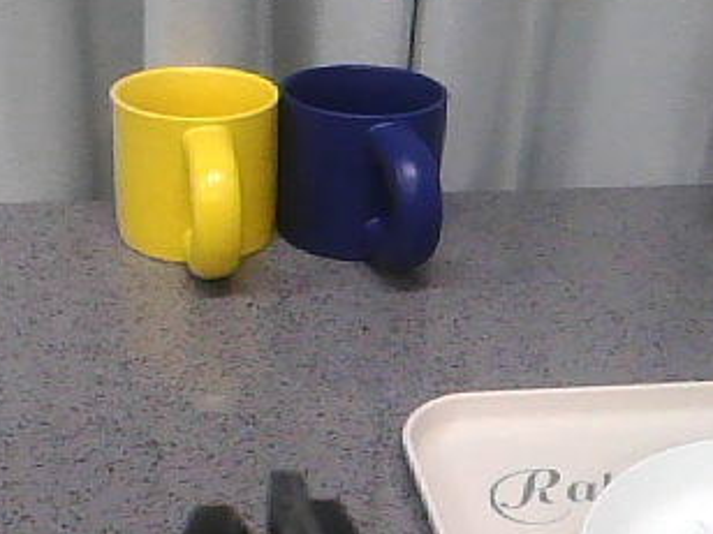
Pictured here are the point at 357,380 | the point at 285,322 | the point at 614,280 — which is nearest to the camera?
the point at 357,380

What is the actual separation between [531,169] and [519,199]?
0.029 metres

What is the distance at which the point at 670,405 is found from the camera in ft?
1.592

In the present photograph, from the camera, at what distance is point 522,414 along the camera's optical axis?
47.4cm

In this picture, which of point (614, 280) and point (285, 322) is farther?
point (614, 280)

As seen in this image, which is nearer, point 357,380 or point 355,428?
point 355,428

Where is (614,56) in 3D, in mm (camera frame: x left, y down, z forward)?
(-147, -121, 678)

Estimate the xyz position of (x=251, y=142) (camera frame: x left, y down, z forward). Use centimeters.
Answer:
(5.3, -6.3, 57.6)

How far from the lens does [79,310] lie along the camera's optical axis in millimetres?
541

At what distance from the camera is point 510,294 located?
1.900 feet

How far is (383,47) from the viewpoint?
2.119 feet

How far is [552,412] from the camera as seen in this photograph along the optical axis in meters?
0.476

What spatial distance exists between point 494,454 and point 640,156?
0.314 meters

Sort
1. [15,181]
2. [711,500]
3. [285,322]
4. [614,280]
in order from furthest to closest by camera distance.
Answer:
[15,181] → [614,280] → [285,322] → [711,500]

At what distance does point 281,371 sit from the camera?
50.1 centimetres

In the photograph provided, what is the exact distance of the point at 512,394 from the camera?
18.63 inches

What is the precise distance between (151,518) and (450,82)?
346mm

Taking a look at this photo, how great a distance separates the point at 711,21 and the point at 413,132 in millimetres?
216

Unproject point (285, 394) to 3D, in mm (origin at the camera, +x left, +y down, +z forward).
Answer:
(30, 55, 484)

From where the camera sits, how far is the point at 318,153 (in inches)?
22.87

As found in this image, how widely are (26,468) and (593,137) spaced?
0.414 metres

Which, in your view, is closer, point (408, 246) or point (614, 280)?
point (408, 246)

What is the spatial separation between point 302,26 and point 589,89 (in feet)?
0.570
